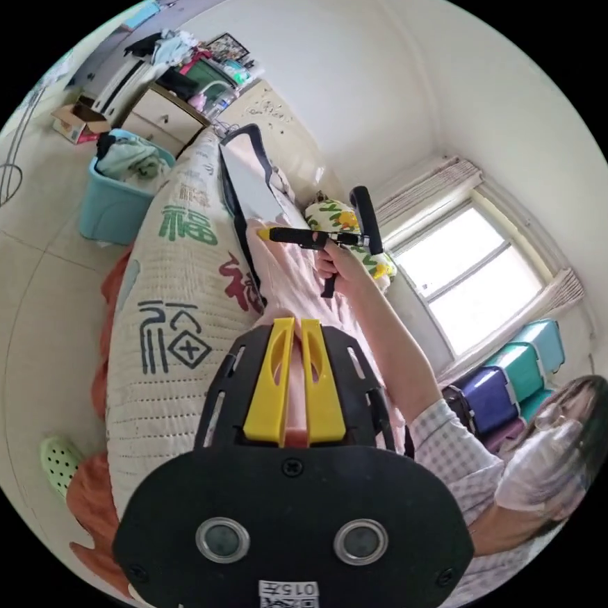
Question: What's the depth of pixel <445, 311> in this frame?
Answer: about 1.765m

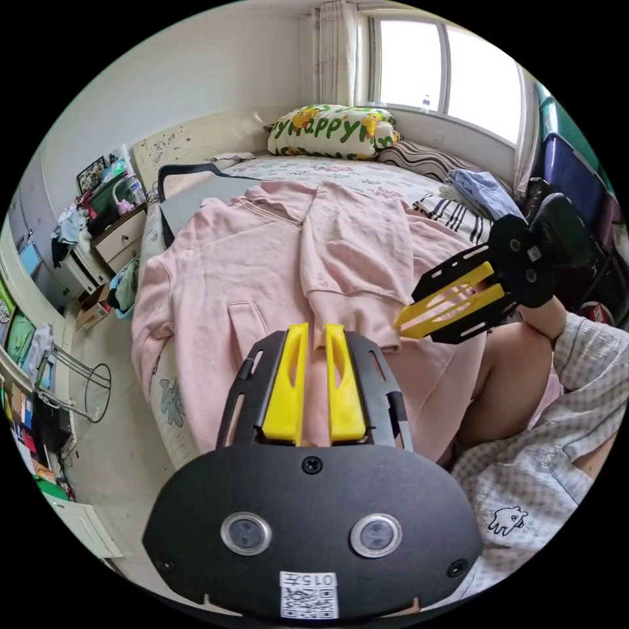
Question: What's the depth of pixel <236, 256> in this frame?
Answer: about 0.292m

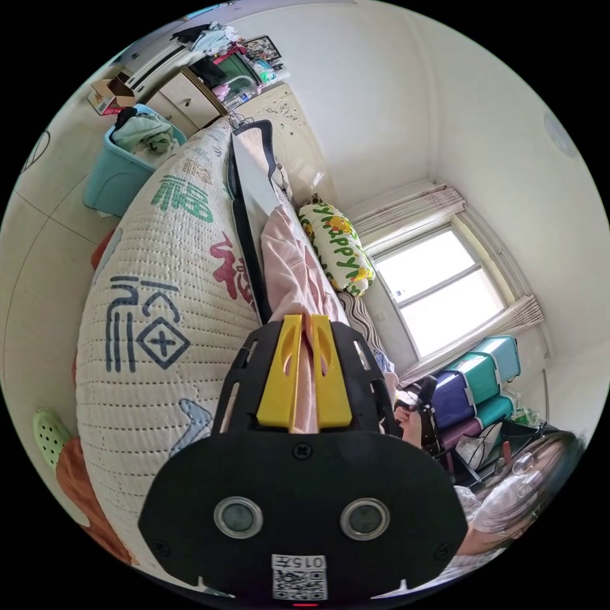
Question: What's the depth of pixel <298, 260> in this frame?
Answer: about 0.332m

